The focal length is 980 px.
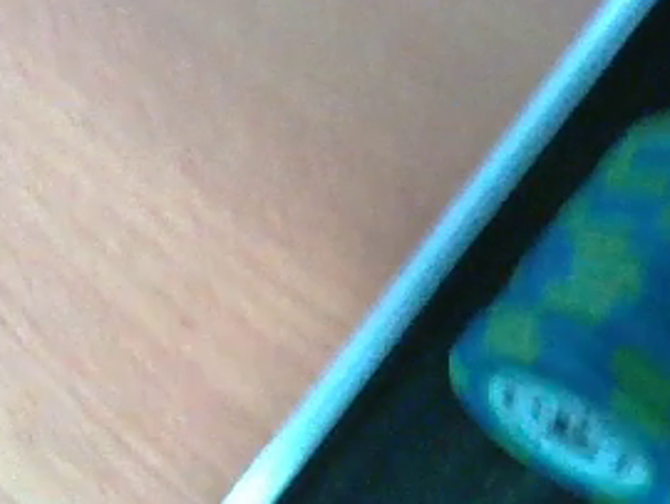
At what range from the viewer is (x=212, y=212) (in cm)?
18.5

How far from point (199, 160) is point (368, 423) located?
0.066 m

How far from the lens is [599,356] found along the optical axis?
0.124m

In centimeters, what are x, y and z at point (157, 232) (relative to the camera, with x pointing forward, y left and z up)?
(18.8, 3.4, 0.4)

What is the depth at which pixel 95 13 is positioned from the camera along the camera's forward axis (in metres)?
0.199

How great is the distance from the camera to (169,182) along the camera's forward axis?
189 mm

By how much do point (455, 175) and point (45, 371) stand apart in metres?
0.088

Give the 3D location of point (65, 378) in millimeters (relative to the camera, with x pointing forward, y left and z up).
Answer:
(188, 53, -25)

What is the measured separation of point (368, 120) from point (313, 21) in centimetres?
2.2

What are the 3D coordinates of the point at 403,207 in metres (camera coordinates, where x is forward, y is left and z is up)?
(0.176, -0.012, 0.008)

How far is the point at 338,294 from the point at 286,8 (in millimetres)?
55

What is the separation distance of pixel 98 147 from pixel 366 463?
0.282ft

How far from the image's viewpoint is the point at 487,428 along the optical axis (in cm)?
14.7

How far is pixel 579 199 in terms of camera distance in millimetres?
139

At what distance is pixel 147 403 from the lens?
0.182 meters

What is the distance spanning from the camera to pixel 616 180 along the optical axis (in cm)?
13.4

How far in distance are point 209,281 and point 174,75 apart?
0.041m

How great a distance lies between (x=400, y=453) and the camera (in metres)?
0.152
